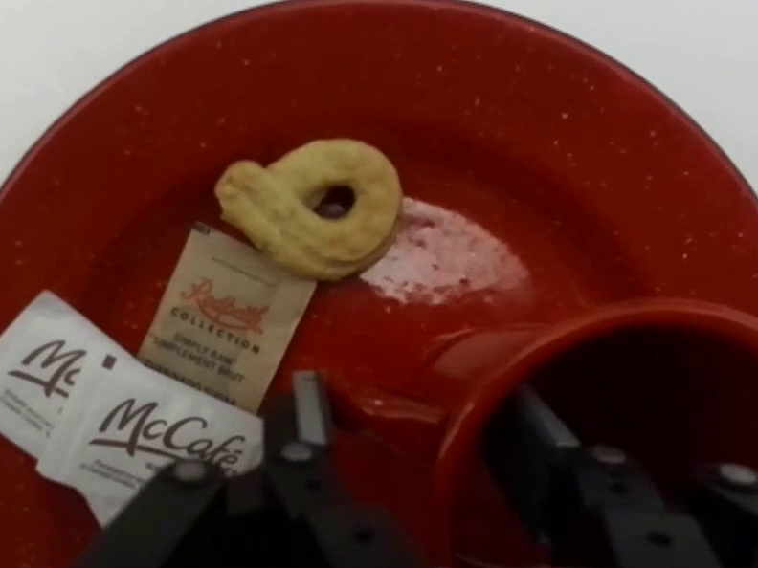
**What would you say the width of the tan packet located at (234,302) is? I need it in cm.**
4.2 cm

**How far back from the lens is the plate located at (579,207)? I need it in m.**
It's about 0.214 m away.

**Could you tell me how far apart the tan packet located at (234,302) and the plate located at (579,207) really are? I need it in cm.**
Roughly 11.0 cm in a straight line.

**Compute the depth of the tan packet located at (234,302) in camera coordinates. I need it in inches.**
The depth is 8.8 in.

